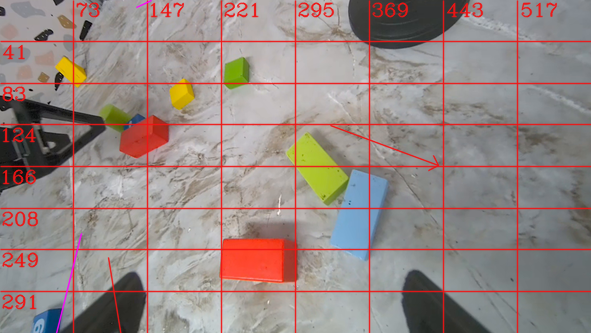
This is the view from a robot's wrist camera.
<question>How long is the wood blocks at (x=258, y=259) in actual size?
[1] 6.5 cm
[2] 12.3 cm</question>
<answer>1</answer>
